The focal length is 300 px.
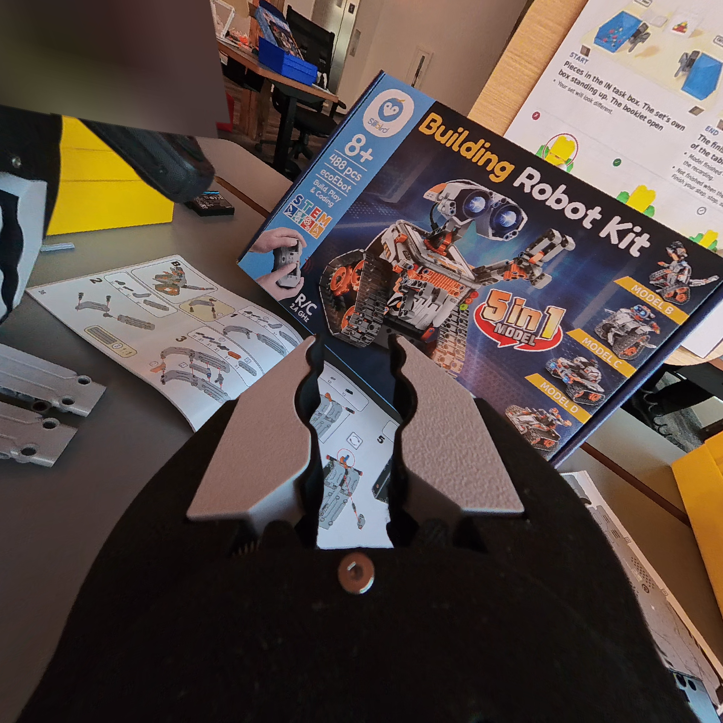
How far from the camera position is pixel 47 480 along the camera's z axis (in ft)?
0.52

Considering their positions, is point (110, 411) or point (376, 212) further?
point (376, 212)

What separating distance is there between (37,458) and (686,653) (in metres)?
0.45

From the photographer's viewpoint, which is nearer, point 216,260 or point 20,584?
point 20,584

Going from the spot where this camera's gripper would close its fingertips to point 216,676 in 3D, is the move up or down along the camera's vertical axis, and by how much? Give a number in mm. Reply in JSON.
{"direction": "down", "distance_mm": 55}

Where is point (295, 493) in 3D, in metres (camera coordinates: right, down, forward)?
(-0.015, 0.030, 0.069)

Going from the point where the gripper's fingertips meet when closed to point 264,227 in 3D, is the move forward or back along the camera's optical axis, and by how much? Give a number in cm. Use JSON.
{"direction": "forward", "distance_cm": 13.9}

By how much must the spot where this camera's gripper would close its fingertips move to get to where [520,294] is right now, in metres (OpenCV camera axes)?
(0.120, -0.037, 0.073)

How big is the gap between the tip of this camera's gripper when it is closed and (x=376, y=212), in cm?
16.0

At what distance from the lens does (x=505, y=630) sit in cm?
4.4

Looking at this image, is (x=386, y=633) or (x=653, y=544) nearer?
(x=386, y=633)

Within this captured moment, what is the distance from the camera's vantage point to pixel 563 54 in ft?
0.89

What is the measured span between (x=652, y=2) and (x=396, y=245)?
287 millimetres

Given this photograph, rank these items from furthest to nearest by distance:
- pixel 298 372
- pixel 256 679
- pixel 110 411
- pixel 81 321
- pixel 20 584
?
pixel 81 321 → pixel 110 411 → pixel 20 584 → pixel 298 372 → pixel 256 679

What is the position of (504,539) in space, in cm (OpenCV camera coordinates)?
(2.7, 3.4, 5.8)

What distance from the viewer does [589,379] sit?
211mm

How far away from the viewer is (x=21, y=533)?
0.14 m

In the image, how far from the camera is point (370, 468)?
0.771 feet

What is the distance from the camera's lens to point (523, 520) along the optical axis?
6.2cm

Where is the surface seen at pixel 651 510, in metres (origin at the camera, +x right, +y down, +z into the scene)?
(0.320, 0.164, 0.335)

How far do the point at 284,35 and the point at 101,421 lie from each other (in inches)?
98.65

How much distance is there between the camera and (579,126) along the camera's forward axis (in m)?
0.28

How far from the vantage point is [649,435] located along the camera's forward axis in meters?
0.46

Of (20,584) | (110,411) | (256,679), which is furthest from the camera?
(110,411)

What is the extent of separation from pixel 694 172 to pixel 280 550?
42.7cm

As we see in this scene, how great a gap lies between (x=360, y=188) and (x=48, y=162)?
208mm

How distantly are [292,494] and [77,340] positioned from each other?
9.52 inches
